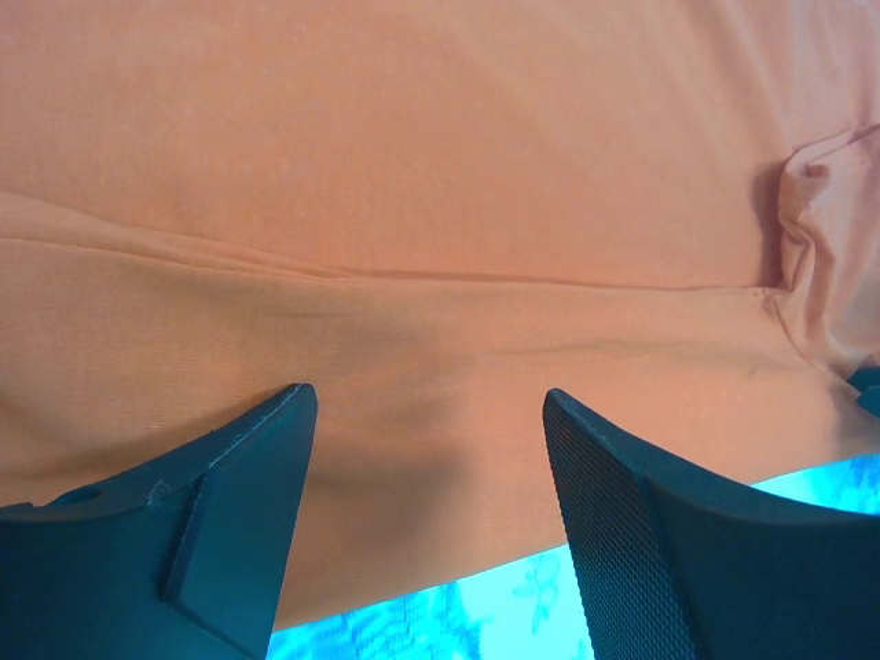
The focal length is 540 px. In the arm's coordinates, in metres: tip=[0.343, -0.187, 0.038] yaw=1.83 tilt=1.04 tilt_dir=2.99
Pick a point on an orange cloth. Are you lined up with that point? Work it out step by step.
Orange cloth: pixel (432, 212)
Spot straight below the gripper: (394, 396)
Error right in the picture: about 0.013 m
Error up in the picture: about 0.059 m
Picture right, in the arm's axes = (cos(yaw), sin(yaw)) = (cos(1.83), sin(1.83)) = (-0.256, 0.967)
Picture up, in the arm's axes = (-sin(yaw), cos(yaw)) = (-0.967, -0.256)
Move = error right * picture right + error up * picture up = 0.013 * (-0.256, 0.967) + 0.059 * (-0.967, -0.256) = (-0.060, -0.003) m
Target = tip + move = (0.343, -0.187) + (-0.060, -0.003) = (0.283, -0.190) m
Distance to move = sqrt((-0.060)^2 + (-0.003)^2) = 0.060 m
Lined up (within 0.02 m)? 0.060 >= 0.02, so no
